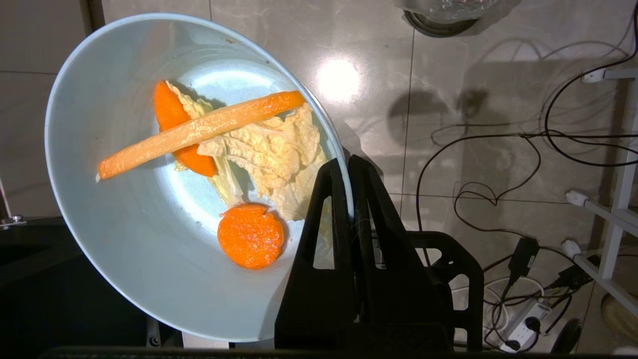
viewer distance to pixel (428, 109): 37.2 in
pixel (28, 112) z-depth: 32.0 in
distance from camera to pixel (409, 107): 37.5 in
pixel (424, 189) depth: 39.7 in
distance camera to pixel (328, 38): 37.0 in
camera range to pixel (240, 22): 38.1 in
